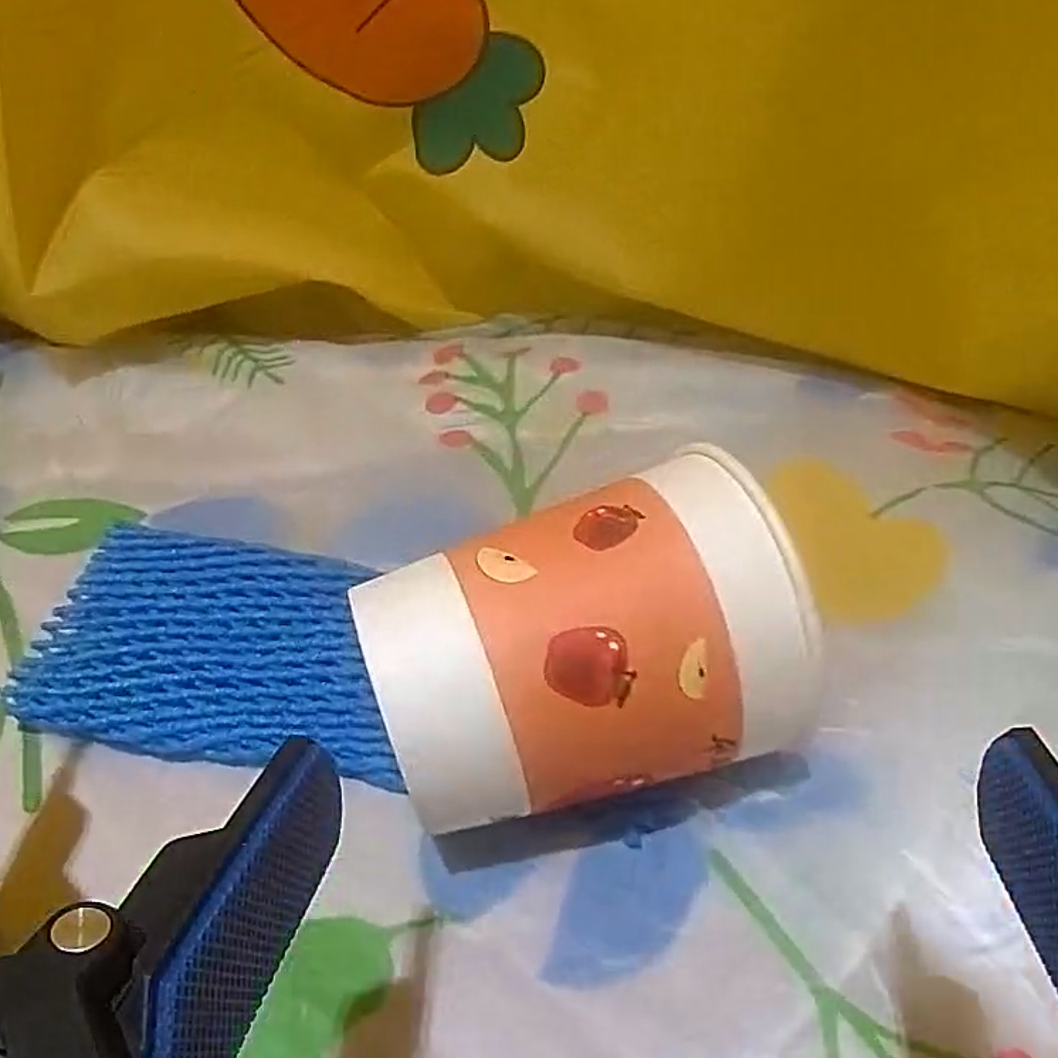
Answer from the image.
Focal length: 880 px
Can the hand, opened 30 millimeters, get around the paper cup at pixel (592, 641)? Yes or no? no
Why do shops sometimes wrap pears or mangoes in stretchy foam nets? The foam cushions the fruit so it doesn't get bruised during transport and handling.
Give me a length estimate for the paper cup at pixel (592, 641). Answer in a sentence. The longest side of the paper cup at pixel (592, 641) is approximately 80 millimeters.
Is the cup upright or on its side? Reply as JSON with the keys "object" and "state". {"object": "cup", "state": "on its side"}
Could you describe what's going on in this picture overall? A white paper cup with an orange band and fruit drawings lies on a pale sheet printed with colourful plants, next to a piece of blue foam netting. Behind them hangs a yellow material with a carrot picture on it. Two dark gripper fingers with blue inner pads reach in from the lower left and right.
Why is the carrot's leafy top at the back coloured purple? It isn't purple; it's green.
